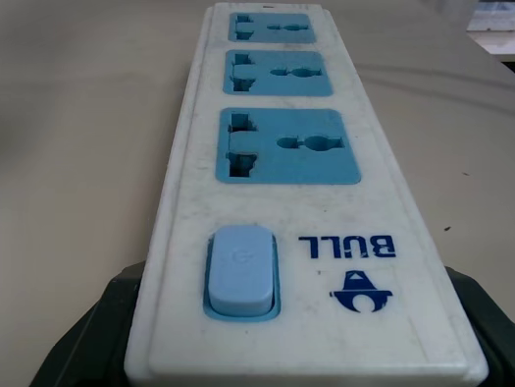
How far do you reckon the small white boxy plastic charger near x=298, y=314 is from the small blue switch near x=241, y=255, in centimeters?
1.4
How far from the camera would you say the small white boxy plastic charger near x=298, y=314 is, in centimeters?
6.3
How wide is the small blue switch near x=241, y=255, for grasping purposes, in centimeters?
1.1
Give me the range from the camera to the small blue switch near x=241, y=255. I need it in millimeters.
68
